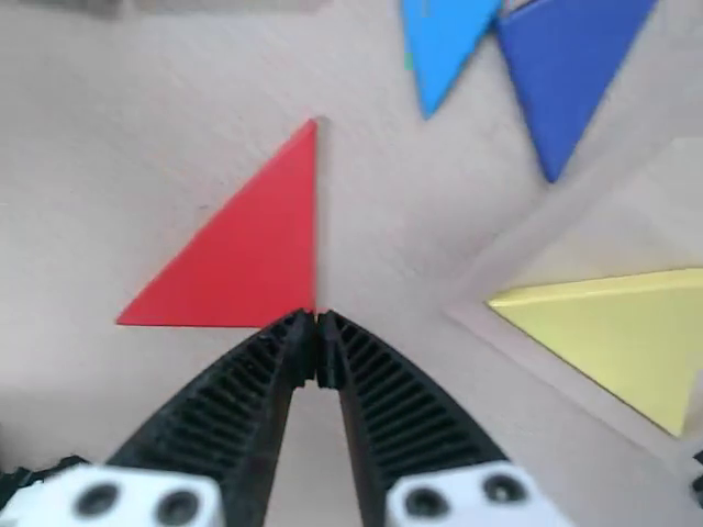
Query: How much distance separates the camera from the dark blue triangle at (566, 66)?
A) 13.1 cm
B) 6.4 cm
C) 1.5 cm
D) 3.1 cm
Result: A
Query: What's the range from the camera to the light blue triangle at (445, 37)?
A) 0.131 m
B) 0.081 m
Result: A
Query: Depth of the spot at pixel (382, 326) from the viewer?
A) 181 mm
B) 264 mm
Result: A
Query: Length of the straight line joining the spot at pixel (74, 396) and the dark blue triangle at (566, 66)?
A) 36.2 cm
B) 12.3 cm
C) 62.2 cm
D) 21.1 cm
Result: D
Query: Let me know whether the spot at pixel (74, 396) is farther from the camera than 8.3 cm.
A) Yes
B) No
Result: A
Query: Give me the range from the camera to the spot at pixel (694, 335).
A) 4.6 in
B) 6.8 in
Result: B
